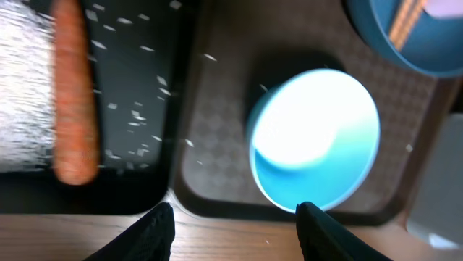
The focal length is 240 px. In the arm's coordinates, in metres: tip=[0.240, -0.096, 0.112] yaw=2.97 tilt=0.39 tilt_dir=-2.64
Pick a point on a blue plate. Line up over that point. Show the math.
Blue plate: at (430, 54)
Where the gripper would land: (190, 140)
Error right in the image ≈ 0.239 m
Error up in the image ≈ 0.080 m
Image right, in the arm's axes = (cos(yaw), sin(yaw)) = (cos(2.97), sin(2.97)) = (-0.985, 0.171)
Image up, in the arm's axes = (-sin(yaw), cos(yaw)) = (-0.171, -0.985)
Move = error right × image right + error up × image up = 0.239 × (-0.985, 0.171) + 0.080 × (-0.171, -0.985) = (-0.249, -0.038) m
New position = tip + move = (0.240, -0.096) + (-0.249, -0.038) = (-0.009, -0.134) m
Distance to move = √((-0.249)² + (-0.038)²) = 0.252 m
Already lined up (within 0.02 m)? 0.252 ≥ 0.02, so no
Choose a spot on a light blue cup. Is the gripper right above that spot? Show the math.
Light blue cup: at (312, 131)
Where the gripper would land: (190, 140)
Error right in the image ≈ 0.121 m
Error up in the image ≈ 0.003 m
Image right, in the arm's axes = (cos(yaw), sin(yaw)) = (cos(2.97), sin(2.97)) = (-0.985, 0.171)
Image up, in the arm's axes = (-sin(yaw), cos(yaw)) = (-0.171, -0.985)
Move = error right × image right + error up × image up = 0.121 × (-0.985, 0.171) + 0.003 × (-0.171, -0.985) = (-0.120, 0.018) m
New position = tip + move = (0.240, -0.096) + (-0.120, 0.018) = (0.120, -0.078) m
Distance to move = √((-0.120)² + 0.018²) = 0.121 m
Lined up (within 0.02 m)? 0.121 ≥ 0.02, so no
